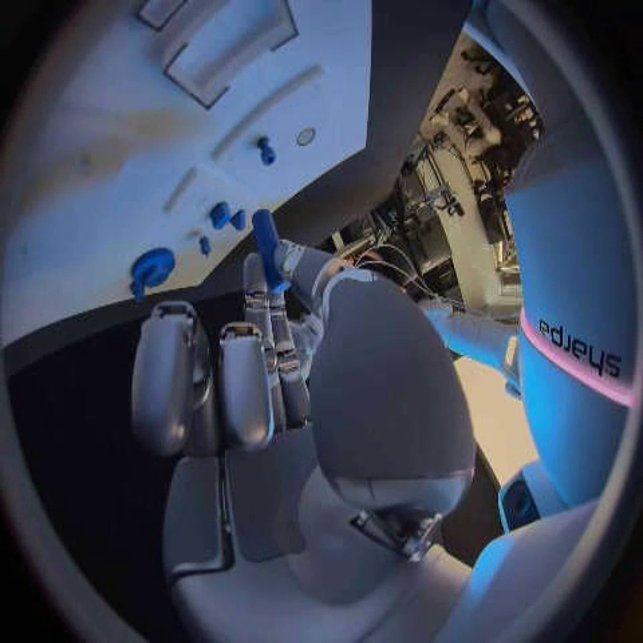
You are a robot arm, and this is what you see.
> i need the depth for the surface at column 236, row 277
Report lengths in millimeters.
Roughly 485 mm from the viewpoint.
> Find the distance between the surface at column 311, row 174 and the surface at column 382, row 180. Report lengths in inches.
Close to 10.5 in.
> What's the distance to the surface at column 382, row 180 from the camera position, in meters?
Maybe 0.396 m.
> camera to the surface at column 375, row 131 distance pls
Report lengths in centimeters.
Its depth is about 20.2 cm.
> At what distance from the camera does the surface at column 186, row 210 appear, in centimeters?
Depth: 15.1 cm.
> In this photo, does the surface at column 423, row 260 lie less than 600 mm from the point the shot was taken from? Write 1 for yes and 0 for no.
0
